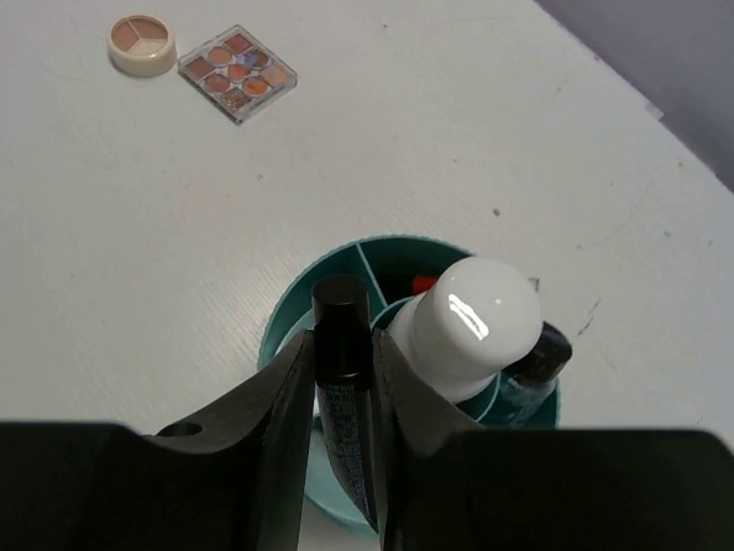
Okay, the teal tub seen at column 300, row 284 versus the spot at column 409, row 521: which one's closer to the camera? spot at column 409, row 521
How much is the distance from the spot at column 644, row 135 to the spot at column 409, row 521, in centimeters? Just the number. 52.4
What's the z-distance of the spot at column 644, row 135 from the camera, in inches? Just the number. 18.1
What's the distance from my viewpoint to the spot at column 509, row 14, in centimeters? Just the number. 49.1
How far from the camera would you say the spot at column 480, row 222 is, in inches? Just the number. 15.1
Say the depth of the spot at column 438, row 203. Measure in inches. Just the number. 15.1
